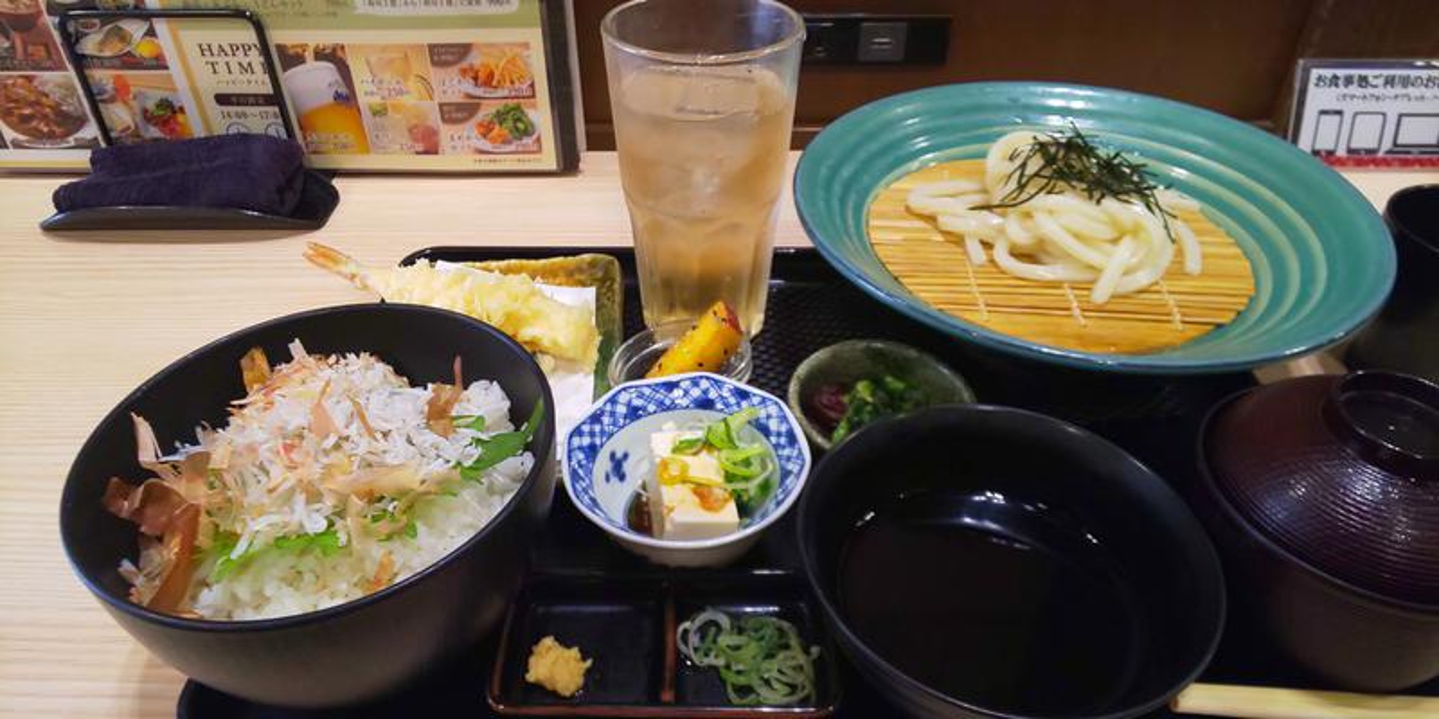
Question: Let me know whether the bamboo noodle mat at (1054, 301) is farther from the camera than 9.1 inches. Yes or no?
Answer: Yes

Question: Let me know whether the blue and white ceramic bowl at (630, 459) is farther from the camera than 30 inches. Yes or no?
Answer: No

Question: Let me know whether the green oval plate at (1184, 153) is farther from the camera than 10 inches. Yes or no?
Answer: Yes

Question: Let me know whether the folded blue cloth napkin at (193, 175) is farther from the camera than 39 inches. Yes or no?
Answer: No

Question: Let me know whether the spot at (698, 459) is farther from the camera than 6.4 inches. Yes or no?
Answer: Yes

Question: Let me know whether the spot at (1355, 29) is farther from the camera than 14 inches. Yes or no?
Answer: Yes

